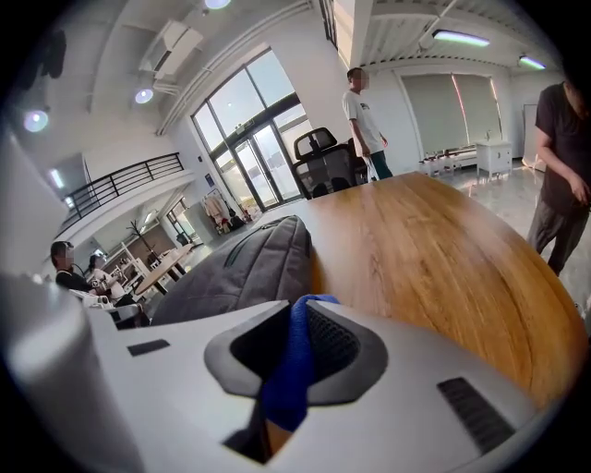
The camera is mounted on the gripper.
how far away is the backpack near (243, 269) from the camera in this shot
a. 9 cm
b. 17 cm
b
Looking at this photo, what's the depth of the spot at pixel (404, 272)?
a. 42 cm
b. 10 cm
c. 21 cm
d. 85 cm
c
the spot at pixel (346, 270) or the spot at pixel (184, 153) nearer to camera
a. the spot at pixel (346, 270)
b. the spot at pixel (184, 153)
a
closer one? the spot at pixel (209, 201) / the spot at pixel (384, 235)
a. the spot at pixel (209, 201)
b. the spot at pixel (384, 235)
b
From the camera, how far is the spot at pixel (418, 251)?
a. 44 cm
b. 12 cm
c. 23 cm
c
Is the gap between the camera and the spot at pixel (355, 258) smaller than 10 cm?
a. Yes
b. No
b
How far from the backpack near (243, 269) is the spot at pixel (346, 270)?
a. 34 cm
b. 21 cm
c. 13 cm
b
How far would I have to move to get from the spot at pixel (418, 251) to the spot at pixel (404, 272) in a straight line?
a. 2 cm
b. 4 cm
c. 6 cm
d. 3 cm
c
